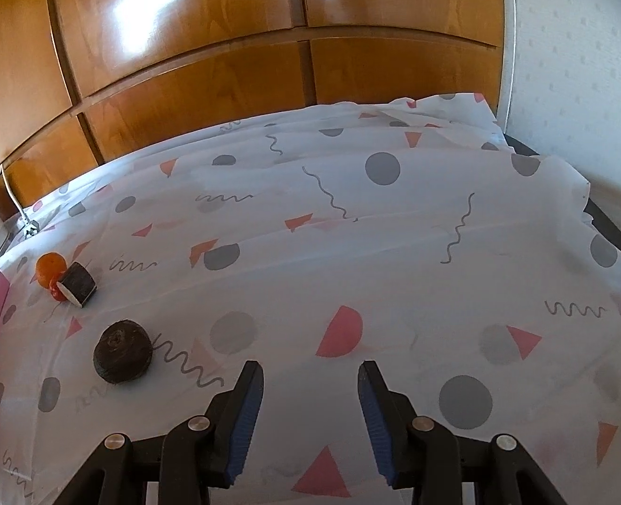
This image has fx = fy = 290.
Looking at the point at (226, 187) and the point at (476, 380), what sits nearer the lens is the point at (476, 380).
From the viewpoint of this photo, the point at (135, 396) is 13.8 centimeters away.
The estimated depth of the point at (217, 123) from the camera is 43.1 centimeters.
